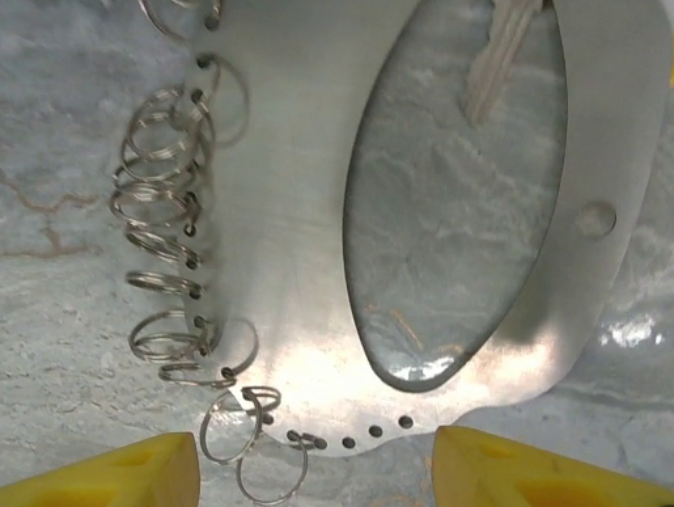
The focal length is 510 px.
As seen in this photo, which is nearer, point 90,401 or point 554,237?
point 554,237

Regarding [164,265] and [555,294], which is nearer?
[555,294]

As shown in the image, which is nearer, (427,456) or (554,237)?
(554,237)

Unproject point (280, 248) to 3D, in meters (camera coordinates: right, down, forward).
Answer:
(-0.016, -0.001, 0.148)

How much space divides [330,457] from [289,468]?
0.01 meters

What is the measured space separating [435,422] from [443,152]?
0.08 m

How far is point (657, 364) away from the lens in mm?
136

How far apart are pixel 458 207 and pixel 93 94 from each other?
0.365 ft

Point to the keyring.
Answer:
(283, 208)

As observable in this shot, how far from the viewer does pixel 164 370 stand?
0.539 feet

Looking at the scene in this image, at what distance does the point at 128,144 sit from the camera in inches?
5.85

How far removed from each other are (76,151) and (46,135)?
0.038 feet

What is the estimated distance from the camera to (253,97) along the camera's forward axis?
0.460ft

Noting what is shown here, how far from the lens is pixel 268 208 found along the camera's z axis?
14.6cm

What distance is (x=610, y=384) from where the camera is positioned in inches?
5.47

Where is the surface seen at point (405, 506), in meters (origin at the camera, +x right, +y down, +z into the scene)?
(0.021, 0.079, 0.159)

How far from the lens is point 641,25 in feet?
0.39

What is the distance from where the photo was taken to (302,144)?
0.461 feet
